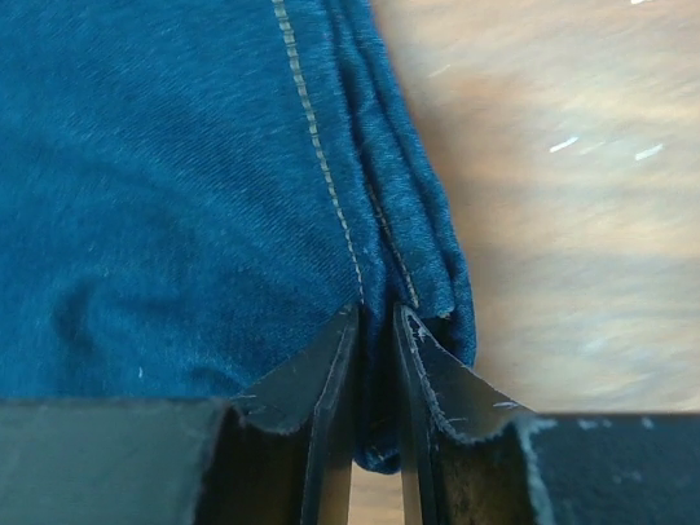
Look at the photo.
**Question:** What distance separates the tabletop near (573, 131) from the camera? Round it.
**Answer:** ~14 cm

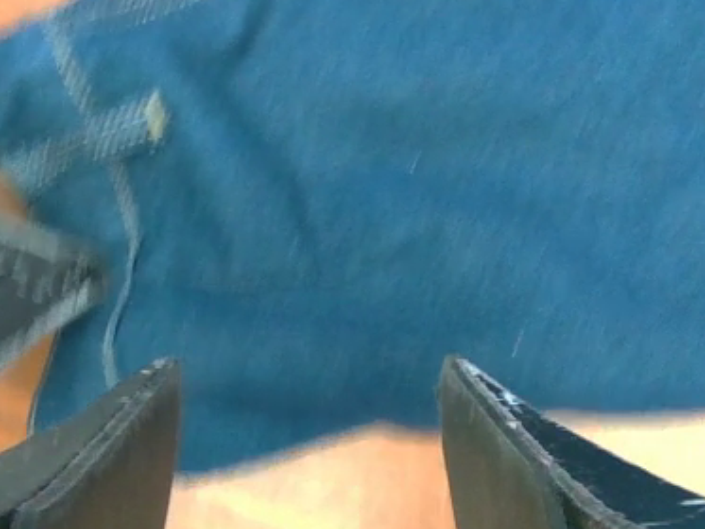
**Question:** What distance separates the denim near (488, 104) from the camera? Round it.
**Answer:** ~23 cm

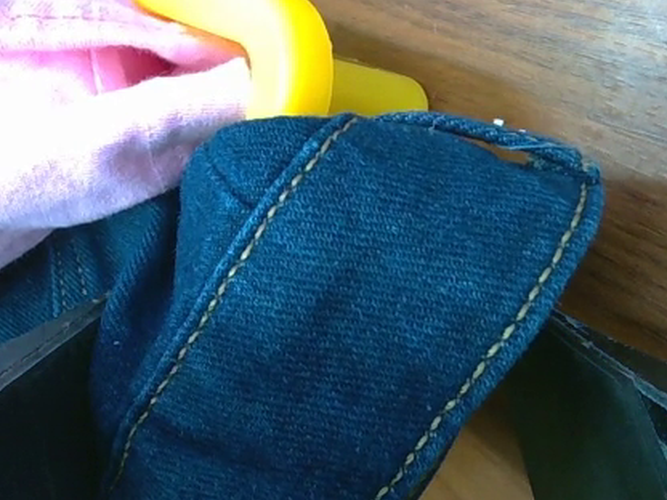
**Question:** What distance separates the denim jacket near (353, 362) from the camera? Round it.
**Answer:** ~9 cm

